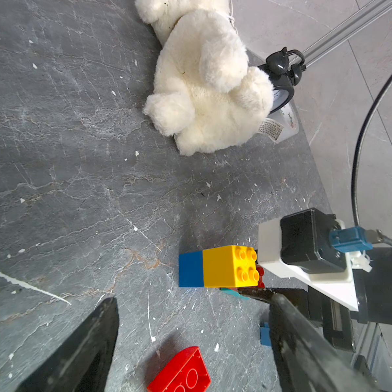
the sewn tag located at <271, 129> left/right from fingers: right 10.3 centimetres
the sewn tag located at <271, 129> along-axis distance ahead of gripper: 23.0 centimetres
